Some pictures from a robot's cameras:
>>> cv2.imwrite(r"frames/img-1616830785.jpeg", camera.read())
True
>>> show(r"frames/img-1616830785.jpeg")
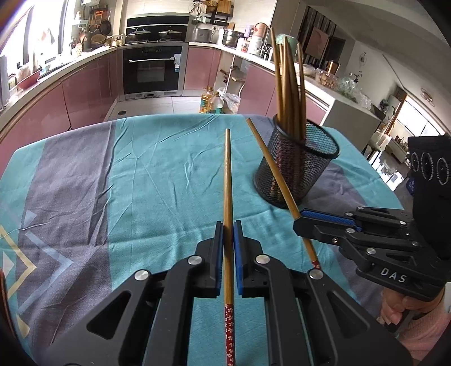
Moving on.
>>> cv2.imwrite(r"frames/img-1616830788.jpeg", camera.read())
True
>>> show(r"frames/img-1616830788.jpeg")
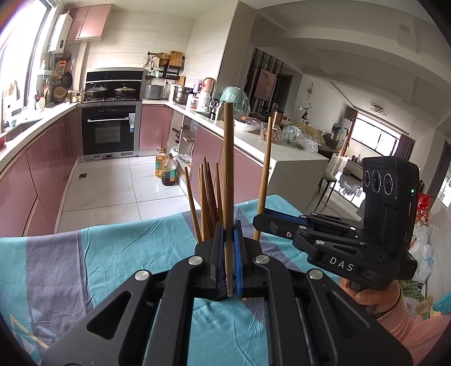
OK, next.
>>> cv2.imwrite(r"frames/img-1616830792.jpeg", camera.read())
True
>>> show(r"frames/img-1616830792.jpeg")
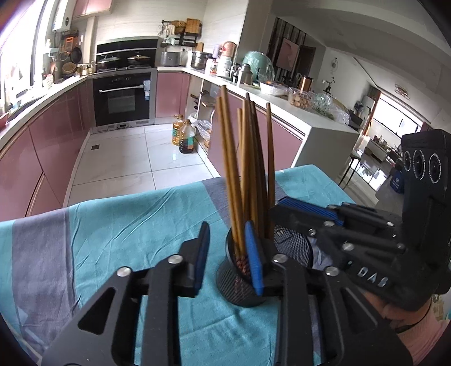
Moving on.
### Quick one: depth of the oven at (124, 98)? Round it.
The oven at (124, 98) appears at a camera distance of 164 centimetres.

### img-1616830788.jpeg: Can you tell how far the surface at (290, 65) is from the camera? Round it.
The z-distance from the camera to the surface at (290, 65) is 326 centimetres.

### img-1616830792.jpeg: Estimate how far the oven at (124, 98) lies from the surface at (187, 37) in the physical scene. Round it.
Between the surface at (187, 37) and the oven at (124, 98), the distance is 129 centimetres.

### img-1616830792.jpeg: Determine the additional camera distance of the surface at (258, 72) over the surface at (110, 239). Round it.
The extra depth of the surface at (258, 72) over the surface at (110, 239) is 109 centimetres.

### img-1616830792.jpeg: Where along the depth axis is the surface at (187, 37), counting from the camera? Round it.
The image puts the surface at (187, 37) at a depth of 182 centimetres.

